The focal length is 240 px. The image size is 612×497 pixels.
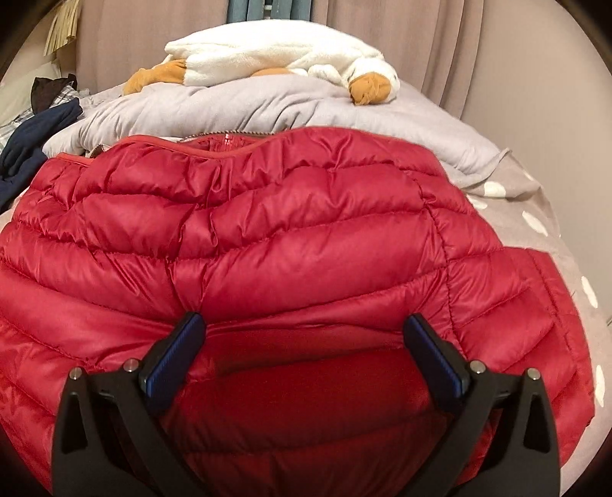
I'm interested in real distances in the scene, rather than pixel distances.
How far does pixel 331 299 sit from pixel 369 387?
4.1 centimetres

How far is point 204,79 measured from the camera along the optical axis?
36.4cm

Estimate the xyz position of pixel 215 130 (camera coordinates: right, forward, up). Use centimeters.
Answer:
(-11.4, 25.1, 14.9)

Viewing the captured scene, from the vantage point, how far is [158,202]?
0.327 ft

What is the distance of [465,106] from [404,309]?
144.6 cm

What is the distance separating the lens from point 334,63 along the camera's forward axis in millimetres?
382

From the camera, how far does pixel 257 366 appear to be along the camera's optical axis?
3.56 inches

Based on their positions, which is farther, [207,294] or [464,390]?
[207,294]

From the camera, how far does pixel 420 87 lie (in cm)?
86.6

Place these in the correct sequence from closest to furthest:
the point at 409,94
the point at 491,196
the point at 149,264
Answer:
the point at 149,264, the point at 491,196, the point at 409,94

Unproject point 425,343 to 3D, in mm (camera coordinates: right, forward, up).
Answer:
(50, 82, -39)

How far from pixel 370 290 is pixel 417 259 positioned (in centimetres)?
2.7

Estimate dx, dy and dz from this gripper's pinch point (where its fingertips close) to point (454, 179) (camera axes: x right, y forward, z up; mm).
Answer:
(208, 139, 134)

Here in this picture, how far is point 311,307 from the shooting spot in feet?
0.329

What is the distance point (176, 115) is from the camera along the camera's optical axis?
0.230m

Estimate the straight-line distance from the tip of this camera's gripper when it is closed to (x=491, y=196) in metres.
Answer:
0.368

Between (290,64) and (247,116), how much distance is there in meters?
0.254

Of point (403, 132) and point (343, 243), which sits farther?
point (403, 132)

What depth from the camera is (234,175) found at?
0.113m

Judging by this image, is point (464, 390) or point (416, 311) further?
point (416, 311)

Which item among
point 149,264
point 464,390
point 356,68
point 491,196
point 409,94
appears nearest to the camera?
point 464,390

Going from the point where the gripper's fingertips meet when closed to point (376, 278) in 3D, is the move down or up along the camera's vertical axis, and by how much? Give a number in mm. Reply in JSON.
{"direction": "up", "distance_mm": 24}

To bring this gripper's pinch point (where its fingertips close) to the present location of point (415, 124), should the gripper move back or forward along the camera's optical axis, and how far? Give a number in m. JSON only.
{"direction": "forward", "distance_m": 0.189}

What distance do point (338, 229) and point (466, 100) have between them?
1.452 m

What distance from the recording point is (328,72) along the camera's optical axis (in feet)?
1.188

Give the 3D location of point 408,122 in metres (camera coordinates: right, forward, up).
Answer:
(0.170, 0.316, 0.210)

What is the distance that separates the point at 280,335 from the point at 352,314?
3.3 centimetres
